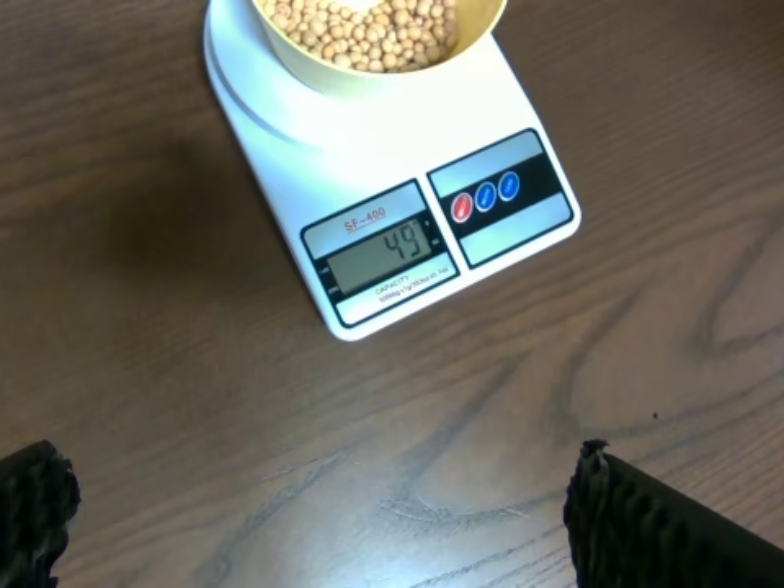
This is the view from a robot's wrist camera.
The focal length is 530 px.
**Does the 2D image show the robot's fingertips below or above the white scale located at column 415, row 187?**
below

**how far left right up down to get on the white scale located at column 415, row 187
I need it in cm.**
right by 4.5 cm, up by 0.2 cm

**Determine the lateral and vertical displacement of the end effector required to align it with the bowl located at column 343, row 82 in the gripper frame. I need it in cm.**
right by 0.7 cm, up by 5.4 cm

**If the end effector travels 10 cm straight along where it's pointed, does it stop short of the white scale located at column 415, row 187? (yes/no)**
yes

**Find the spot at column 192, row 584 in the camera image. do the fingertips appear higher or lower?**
higher

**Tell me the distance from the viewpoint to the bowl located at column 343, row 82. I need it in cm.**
22.6 cm

